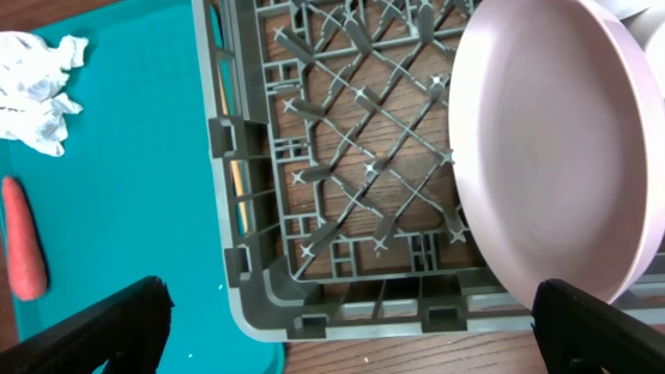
### Tell me if the tool tip is pointed at the pale pink bowl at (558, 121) with no more than 0.05 m of miss. Return a boolean.
false

### What is the depth value of the pale pink bowl in m? Digits only.
0.215

